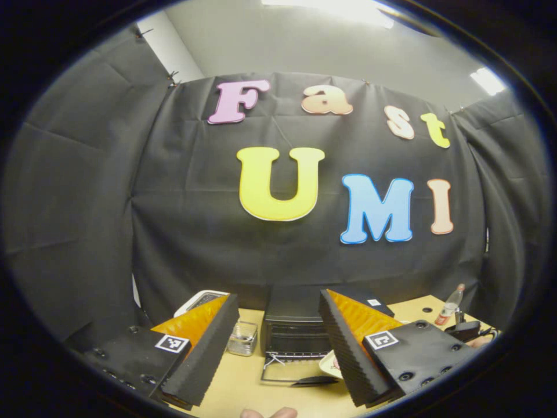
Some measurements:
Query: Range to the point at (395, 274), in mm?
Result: Depth: 675 mm.
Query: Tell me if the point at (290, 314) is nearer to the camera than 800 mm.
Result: yes
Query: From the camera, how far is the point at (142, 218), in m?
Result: Somewhere near 0.666 m.
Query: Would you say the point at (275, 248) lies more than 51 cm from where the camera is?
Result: yes
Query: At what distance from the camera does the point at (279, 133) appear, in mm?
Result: Depth: 733 mm.
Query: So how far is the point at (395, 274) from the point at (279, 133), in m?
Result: It comes to 0.878 m.
